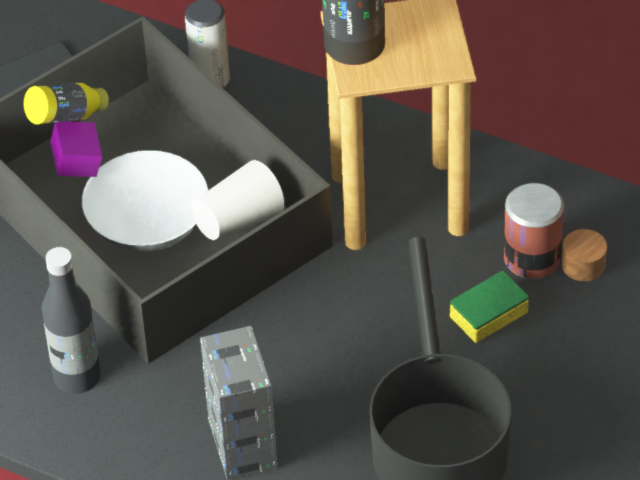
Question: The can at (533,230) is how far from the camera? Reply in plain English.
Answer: It's 11.7 feet away.

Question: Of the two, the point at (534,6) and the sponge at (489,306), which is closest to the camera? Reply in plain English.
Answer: Closer: the sponge at (489,306)

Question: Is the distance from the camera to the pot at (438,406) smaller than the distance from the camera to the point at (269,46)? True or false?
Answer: true

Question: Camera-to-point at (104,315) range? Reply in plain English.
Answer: The camera is 11.9 feet from the point at (104,315).

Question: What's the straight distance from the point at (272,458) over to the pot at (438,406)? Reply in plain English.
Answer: It comes to 0.7 feet.

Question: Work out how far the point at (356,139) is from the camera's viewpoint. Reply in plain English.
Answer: Depth: 11.6 feet.

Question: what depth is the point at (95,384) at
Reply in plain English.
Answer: 11.7 feet.

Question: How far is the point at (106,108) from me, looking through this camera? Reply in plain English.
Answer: 12.7 feet, roughly.

